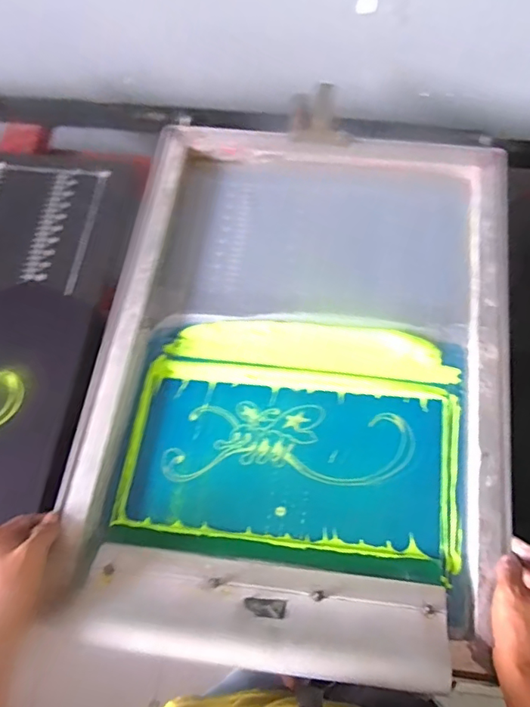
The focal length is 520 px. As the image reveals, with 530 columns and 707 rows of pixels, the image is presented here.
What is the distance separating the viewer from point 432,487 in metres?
0.545

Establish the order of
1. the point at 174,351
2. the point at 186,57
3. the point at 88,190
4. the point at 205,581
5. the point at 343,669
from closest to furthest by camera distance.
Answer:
the point at 343,669 → the point at 205,581 → the point at 174,351 → the point at 88,190 → the point at 186,57

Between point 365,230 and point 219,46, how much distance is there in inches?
16.07

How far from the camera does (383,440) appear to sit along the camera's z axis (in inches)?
22.76

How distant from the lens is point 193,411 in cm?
61.5

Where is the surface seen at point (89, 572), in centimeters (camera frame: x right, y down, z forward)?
(-17.2, 21.6, 50.6)

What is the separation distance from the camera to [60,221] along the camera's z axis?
2.613 ft

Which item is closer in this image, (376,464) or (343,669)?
(343,669)

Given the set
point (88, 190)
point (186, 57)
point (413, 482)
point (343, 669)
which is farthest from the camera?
point (186, 57)

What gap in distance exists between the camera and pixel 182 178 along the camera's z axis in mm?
749

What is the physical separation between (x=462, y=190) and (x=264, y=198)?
10.41 inches

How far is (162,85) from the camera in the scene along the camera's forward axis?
3.151 ft

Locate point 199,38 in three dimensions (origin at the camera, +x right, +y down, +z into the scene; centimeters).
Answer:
(-9.8, -48.3, 90.3)

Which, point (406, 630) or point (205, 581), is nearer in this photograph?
point (406, 630)

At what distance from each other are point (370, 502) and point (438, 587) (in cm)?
11.1

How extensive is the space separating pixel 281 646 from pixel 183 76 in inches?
34.82

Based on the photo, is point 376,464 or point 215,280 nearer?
point 376,464

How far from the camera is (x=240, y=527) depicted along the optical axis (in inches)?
21.51

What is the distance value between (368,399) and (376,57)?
516mm

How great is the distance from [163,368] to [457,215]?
0.426 meters

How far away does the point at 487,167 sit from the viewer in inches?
27.75

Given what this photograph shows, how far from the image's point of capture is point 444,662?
42.1 centimetres

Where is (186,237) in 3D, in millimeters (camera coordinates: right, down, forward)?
(-100, -147, 722)
